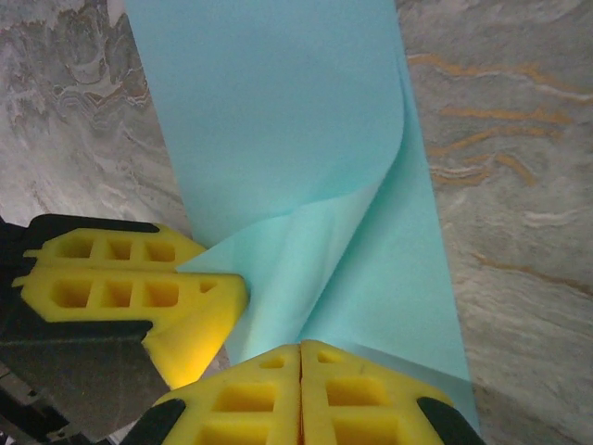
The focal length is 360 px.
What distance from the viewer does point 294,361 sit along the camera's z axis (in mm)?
79

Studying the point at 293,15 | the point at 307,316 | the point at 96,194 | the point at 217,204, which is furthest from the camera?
the point at 96,194

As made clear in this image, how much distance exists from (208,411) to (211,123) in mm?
94

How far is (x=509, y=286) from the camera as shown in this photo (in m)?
0.075

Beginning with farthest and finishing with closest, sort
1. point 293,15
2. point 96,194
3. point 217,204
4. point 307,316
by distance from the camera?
point 96,194 > point 217,204 > point 307,316 > point 293,15

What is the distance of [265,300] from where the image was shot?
0.398ft

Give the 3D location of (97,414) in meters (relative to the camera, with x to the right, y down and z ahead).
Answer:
(-0.061, 0.058, 0.108)

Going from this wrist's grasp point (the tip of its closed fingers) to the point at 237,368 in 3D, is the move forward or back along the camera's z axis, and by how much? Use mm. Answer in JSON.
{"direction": "back", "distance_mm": 17}

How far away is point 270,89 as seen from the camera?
0.105 m

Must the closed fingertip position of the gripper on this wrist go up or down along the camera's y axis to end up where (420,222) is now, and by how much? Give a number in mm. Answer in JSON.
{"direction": "up", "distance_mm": 35}

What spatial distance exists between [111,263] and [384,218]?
0.275 ft

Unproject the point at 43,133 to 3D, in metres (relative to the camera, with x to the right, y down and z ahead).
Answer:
(-0.177, -0.063, 0.249)

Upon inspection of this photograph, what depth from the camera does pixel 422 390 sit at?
66mm

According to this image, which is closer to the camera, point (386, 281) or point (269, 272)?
point (386, 281)

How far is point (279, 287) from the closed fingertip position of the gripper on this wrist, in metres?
0.027

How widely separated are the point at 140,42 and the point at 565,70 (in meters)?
0.145

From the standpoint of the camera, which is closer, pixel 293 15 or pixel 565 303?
pixel 565 303

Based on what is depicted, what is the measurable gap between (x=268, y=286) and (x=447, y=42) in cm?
8.4

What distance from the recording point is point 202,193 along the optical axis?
0.140 meters

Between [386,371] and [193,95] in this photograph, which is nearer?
[386,371]

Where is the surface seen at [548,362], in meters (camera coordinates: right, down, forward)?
(0.051, 0.029, 0.073)

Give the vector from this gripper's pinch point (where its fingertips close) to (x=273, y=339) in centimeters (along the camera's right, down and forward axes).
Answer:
(-0.9, 0.5, 3.2)

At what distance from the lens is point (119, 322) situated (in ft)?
0.317

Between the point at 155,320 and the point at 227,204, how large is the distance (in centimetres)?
4.8

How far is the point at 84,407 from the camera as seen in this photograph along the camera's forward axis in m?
0.105

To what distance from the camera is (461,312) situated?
83 millimetres

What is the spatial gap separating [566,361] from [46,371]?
120 millimetres
